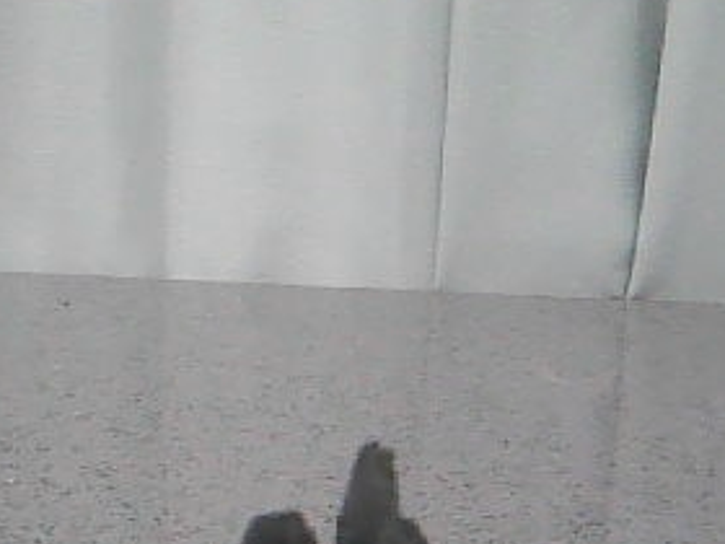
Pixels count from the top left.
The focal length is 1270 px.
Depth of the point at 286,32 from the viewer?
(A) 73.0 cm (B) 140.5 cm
(A) 73.0 cm

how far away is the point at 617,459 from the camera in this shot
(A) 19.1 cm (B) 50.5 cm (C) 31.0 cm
(B) 50.5 cm

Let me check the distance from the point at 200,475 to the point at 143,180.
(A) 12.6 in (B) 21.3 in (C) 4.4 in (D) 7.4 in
(A) 12.6 in

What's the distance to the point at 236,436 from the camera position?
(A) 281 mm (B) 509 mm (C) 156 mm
(B) 509 mm

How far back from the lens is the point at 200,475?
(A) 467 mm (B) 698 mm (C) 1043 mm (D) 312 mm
(A) 467 mm

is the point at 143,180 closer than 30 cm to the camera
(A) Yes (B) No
(B) No

